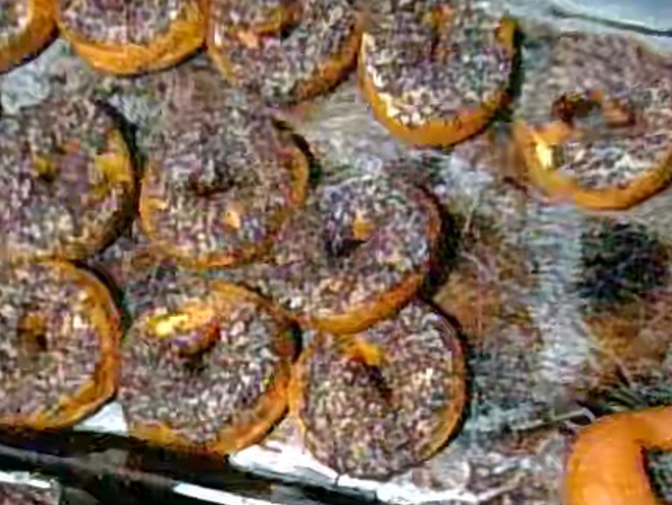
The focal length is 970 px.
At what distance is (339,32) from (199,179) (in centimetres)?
12.8

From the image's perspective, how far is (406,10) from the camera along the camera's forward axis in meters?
0.63

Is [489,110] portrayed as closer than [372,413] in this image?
No

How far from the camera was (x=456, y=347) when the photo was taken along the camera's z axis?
0.55 metres

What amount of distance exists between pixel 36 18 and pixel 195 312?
232mm

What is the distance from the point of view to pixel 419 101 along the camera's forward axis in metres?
0.60

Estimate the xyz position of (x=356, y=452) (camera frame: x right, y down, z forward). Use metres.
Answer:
(0.012, 0.110, 0.533)

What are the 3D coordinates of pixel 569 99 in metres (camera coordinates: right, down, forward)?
(0.145, -0.094, 0.592)

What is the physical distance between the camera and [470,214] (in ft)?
1.97

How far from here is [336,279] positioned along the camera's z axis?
1.763ft

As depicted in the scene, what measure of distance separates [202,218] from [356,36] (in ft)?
0.49

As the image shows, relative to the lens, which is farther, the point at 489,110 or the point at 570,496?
the point at 489,110

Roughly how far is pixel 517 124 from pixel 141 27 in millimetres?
244

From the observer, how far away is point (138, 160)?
619 millimetres

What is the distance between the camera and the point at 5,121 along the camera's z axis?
2.065 ft

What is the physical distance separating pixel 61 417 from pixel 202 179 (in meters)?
0.16

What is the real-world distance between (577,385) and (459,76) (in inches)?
7.94

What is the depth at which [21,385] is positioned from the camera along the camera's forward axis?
56.0 centimetres

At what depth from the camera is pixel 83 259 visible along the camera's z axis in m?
0.59

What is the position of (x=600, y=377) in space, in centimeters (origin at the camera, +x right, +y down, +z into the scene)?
(15.9, 7.4, 56.8)
